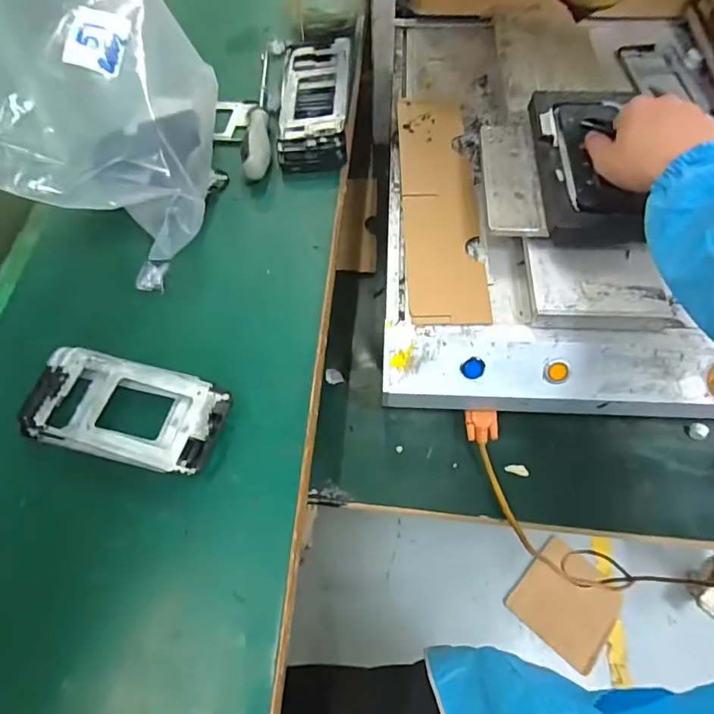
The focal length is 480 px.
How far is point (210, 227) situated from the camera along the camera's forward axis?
0.504m

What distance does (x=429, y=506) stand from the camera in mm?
508

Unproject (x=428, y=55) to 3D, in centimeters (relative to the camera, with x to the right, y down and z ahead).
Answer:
(10.1, -42.4, 67.7)

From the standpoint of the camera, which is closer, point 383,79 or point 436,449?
point 436,449

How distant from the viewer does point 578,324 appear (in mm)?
446

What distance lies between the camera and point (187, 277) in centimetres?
47.4

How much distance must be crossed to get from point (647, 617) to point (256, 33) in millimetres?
1284

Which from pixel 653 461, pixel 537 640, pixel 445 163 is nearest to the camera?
pixel 653 461

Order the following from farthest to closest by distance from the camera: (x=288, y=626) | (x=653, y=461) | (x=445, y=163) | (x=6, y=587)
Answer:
1. (x=445, y=163)
2. (x=653, y=461)
3. (x=6, y=587)
4. (x=288, y=626)

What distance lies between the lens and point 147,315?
0.448 meters

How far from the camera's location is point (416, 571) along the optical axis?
1044mm

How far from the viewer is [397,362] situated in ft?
1.526

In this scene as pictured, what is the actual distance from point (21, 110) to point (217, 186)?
0.192 metres

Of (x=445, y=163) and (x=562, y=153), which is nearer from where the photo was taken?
(x=562, y=153)

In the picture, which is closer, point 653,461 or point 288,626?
point 288,626

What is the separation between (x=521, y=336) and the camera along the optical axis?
0.455 m

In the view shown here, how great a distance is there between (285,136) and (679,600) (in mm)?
1117

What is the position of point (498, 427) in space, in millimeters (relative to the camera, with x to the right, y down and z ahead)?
(151, 76, 515)

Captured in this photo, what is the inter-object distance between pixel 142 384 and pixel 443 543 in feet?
2.782

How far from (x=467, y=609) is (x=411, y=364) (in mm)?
773

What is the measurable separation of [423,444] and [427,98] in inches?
17.27

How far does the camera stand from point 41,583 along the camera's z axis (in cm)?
48.1

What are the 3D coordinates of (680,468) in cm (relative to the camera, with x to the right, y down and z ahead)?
(33.9, 11.7, 50.5)
